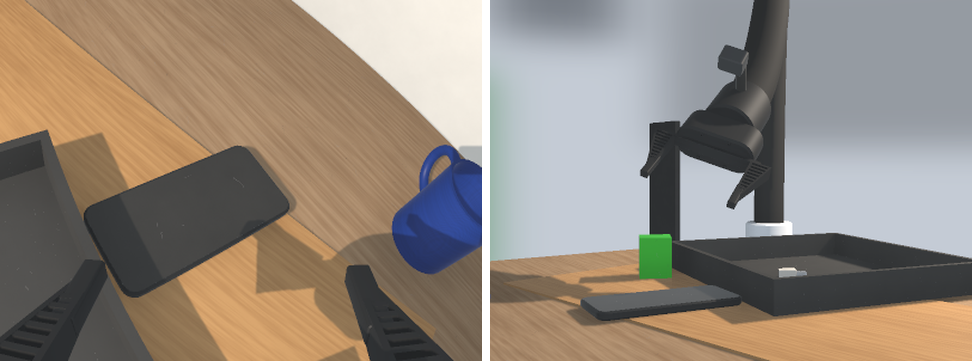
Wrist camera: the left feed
### How far do you reckon the phone located at (183, 219) is from the mug located at (443, 218) in centimeters?
Approx. 19.5 cm.

### distance from point (392, 13) to point (241, 81) in centimeters?
Approx. 37.6 cm.

### Which is closer to where the photo was taken from, point (106, 257) or point (238, 194)?
Point (106, 257).

### Depth reading at point (29, 67) in centimeters?
Approx. 30.4 cm.

### Let me check the distance from point (66, 125) to point (178, 24). Answer in centimeters.
Approx. 18.5 cm.

